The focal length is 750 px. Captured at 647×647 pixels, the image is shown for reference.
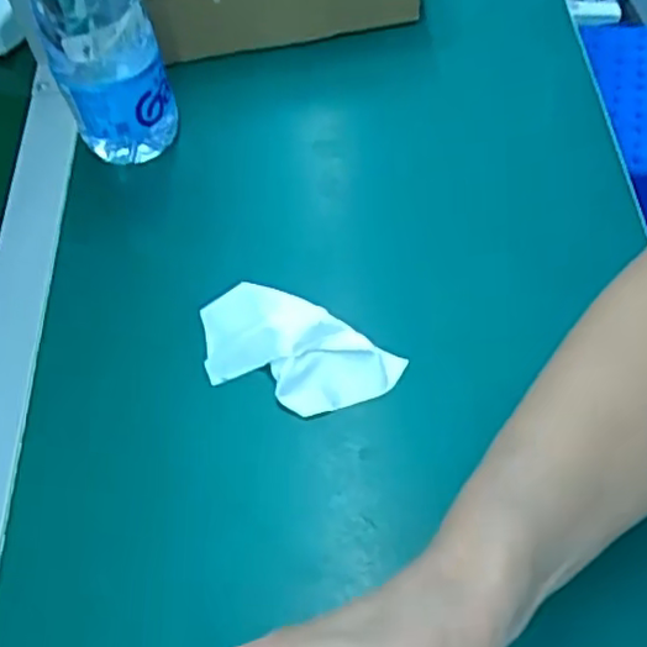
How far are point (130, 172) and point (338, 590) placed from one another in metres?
0.317

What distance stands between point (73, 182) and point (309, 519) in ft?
0.928

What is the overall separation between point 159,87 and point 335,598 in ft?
1.070

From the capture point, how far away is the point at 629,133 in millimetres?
921

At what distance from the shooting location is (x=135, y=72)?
0.457 meters

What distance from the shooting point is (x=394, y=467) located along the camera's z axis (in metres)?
0.364

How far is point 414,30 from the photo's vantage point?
57.3 cm

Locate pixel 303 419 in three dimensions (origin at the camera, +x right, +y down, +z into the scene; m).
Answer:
(-0.011, 0.051, 0.380)

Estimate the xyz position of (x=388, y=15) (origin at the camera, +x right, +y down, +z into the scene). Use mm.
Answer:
(45, -213, 563)

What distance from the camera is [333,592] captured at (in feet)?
1.071

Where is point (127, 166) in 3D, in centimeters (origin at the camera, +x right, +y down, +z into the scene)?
(-13.0, -10.0, 50.8)

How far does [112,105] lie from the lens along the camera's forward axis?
18.31 inches

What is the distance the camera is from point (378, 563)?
0.332m

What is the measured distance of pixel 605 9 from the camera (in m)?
1.610

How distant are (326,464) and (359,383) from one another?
0.048 m

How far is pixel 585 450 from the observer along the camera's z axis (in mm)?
283
